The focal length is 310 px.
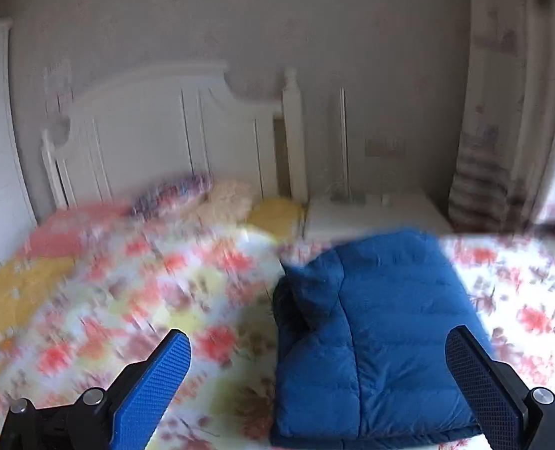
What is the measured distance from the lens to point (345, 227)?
106.1cm

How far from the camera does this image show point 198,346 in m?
0.442

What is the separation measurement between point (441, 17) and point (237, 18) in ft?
2.806

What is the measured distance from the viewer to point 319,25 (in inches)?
42.01

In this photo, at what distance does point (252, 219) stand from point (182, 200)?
10.98 inches

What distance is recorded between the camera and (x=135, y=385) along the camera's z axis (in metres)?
0.076

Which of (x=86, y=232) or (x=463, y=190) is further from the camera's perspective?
(x=86, y=232)

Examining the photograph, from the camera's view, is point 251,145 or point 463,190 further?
point 251,145

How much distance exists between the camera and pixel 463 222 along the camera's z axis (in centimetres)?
98.6

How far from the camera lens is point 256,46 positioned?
3.767 ft

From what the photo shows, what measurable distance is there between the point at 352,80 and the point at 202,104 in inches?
25.47

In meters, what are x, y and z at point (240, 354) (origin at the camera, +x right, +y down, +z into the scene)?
(-0.058, 0.189, 0.423)

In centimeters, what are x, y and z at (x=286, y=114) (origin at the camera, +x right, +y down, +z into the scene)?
(2.8, -45.2, 121.4)

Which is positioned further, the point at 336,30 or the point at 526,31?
the point at 336,30

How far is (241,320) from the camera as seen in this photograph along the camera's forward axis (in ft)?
1.614

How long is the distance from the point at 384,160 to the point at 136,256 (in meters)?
1.069

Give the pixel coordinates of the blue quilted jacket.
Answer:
(366,344)

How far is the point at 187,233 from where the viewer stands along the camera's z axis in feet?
2.248
